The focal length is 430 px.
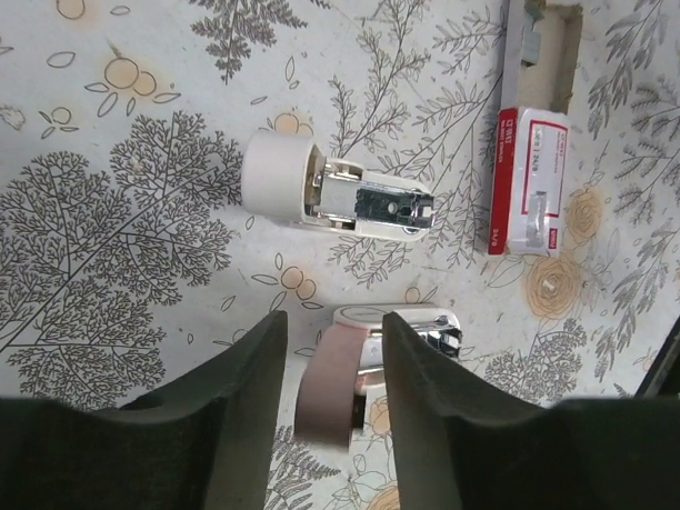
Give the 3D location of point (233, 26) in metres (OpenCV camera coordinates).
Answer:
(-0.039, -0.085, 0.161)

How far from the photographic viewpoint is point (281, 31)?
16.8 cm

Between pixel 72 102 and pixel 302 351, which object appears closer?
pixel 72 102

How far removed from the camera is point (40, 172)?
0.14m

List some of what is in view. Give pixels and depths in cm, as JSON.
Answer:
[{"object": "white stapler", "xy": [340, 196], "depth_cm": 16.2}]

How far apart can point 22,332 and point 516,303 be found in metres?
0.22

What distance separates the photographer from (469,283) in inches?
8.37

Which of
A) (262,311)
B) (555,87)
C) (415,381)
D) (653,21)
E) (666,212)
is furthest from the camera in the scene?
(666,212)

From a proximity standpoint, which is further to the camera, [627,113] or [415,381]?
[627,113]

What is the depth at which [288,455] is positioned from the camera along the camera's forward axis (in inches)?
7.34

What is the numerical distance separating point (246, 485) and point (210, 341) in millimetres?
88

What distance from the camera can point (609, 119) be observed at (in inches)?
9.31

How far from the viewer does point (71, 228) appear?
0.15 m

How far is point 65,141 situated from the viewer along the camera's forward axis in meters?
0.14

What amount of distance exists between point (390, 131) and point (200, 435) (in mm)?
157

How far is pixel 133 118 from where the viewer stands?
152 millimetres

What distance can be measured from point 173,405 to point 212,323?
10.2 centimetres

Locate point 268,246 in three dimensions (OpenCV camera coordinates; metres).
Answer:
(-0.029, -0.004, 0.174)
